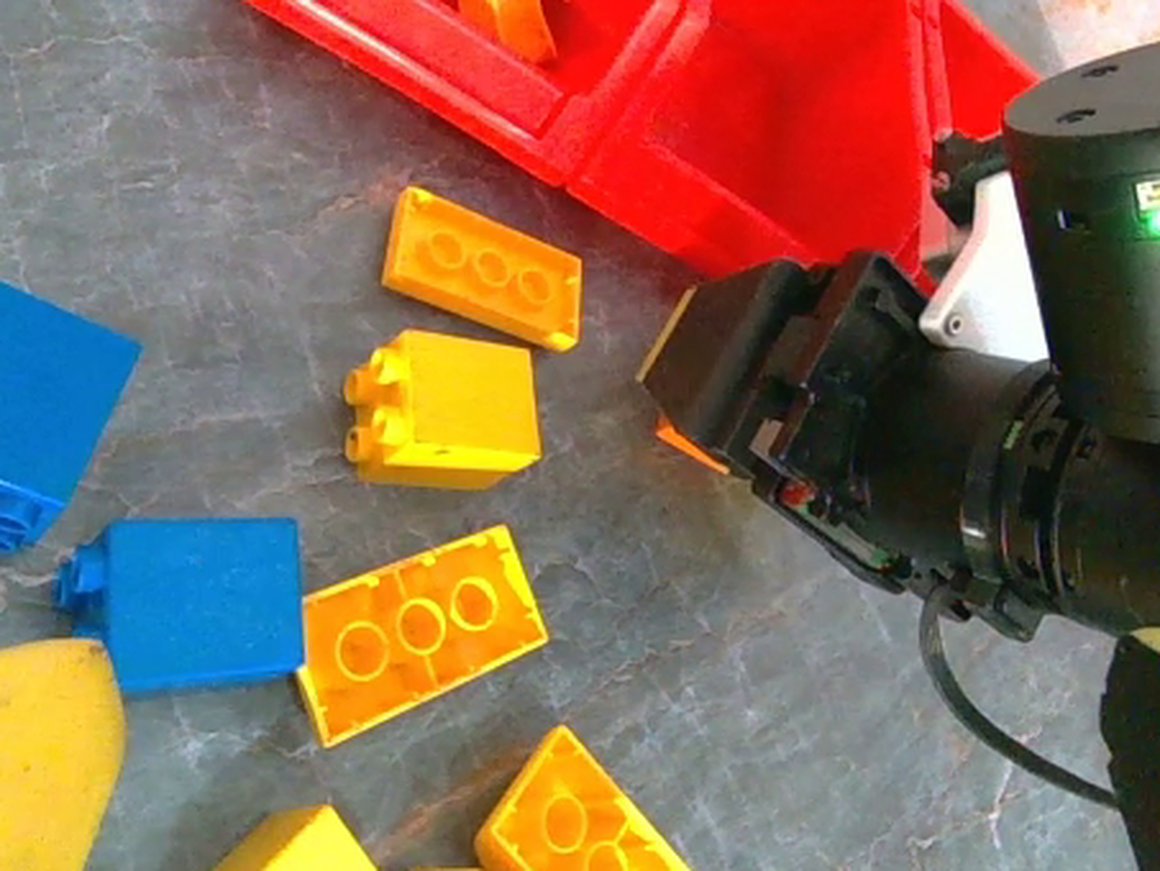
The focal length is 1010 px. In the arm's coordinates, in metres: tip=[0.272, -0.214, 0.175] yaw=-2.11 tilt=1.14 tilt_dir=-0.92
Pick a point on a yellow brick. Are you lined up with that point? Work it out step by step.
Yellow brick: pixel (446, 408)
Spot straight below the gripper: (110, 816)
Gap right in the image: about 0.051 m
Gap up in the image: about 0.094 m
Image right, in the arm's axes = (cos(yaw), sin(yaw)) = (cos(-2.11), sin(-2.11)) = (-0.513, -0.858)
Image up, in the arm's axes = (-sin(yaw), cos(yaw)) = (0.858, -0.513)
Move = gap right * image right + gap up * image up = 0.051 * (-0.513, -0.858) + 0.094 * (0.858, -0.513) = (0.054, -0.092) m
New position = tip + move = (0.272, -0.214) + (0.054, -0.092) = (0.326, -0.306) m
Length of the move = sqrt(0.054^2 + (-0.092)^2) = 0.107 m
Lined up (within 0.02 m)? 0.107 >= 0.02, so no
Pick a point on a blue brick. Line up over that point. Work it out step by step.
Blue brick: pixel (183, 600)
Spot straight below the gripper: (110, 816)
Gap right in the image: about -0.003 m
Gap up in the image: about 0.037 m
Image right, in the arm's axes = (cos(yaw), sin(yaw)) = (cos(-2.11), sin(-2.11)) = (-0.513, -0.858)
Image up, in the arm's axes = (-sin(yaw), cos(yaw)) = (0.858, -0.513)
Move = gap right * image right + gap up * image up = -0.003 * (-0.513, -0.858) + 0.037 * (0.858, -0.513) = (0.033, -0.016) m
New position = tip + move = (0.272, -0.214) + (0.033, -0.016) = (0.305, -0.230) m
Length of the move = sqrt(0.033^2 + (-0.016)^2) = 0.037 m
Lined up to begin with (within 0.02 m)? 0.037 >= 0.02, so no
